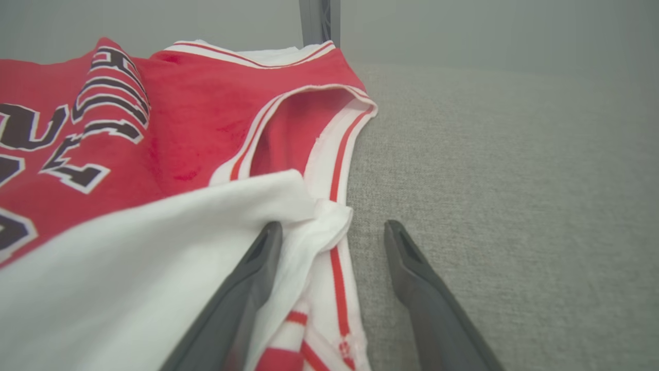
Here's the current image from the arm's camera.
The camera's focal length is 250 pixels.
From the camera's viewpoint, is the white sleeve cloth at (x=154, y=242) closer in than the surface at (x=358, y=30)? Format: JSON Answer: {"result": true}
From the camera's point of view, is the surface at (x=257, y=273) more than 5.9 cm away? Format: JSON Answer: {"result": true}
The surface at (x=423, y=302) and the surface at (x=404, y=135): which is further from the camera? Format: JSON Answer: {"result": "surface at (x=404, y=135)"}
In this picture, how far from the camera is the surface at (x=412, y=57) in centimetres? Format: JSON Answer: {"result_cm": 45.9}
